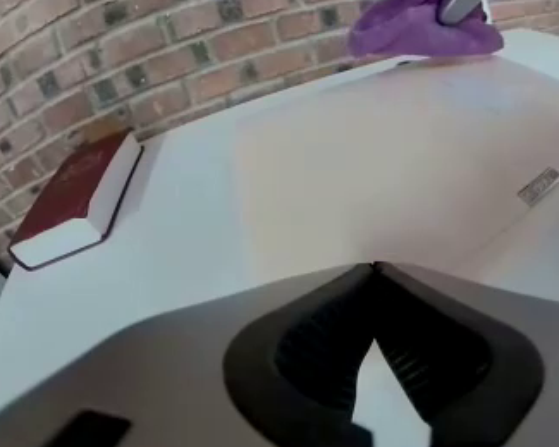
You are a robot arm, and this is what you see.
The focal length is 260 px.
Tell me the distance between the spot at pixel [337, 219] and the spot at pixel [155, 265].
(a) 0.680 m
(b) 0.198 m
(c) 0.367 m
b
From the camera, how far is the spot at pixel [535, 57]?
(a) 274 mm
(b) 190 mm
a
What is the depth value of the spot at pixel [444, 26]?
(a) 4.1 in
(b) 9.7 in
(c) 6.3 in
c
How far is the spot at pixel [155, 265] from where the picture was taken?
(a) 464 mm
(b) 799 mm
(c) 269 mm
c
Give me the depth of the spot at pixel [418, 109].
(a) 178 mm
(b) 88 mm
a
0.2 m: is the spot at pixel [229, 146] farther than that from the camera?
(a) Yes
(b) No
a
